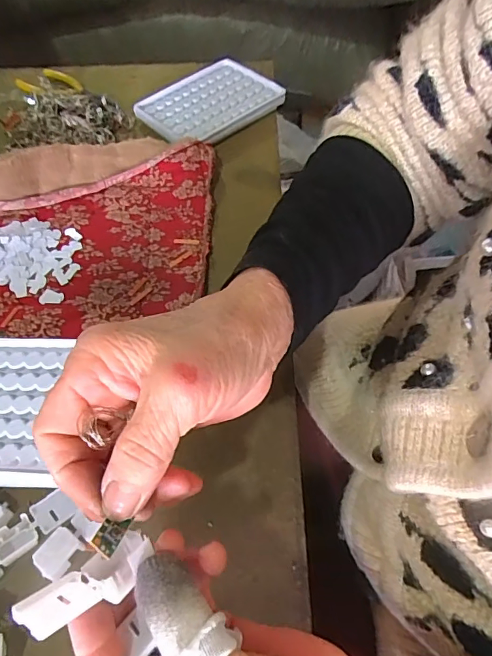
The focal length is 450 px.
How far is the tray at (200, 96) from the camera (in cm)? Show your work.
Opposite edges: (157, 135), (269, 79)
Real span ≈ 13.1 cm
Span in the image = √((269 − 157)² + (135 − 79)²) = 125 px
Distance from the camera = focal length × real span ÷ span in the image = 450 × 13.1 ÷ 125 = 47.2 cm
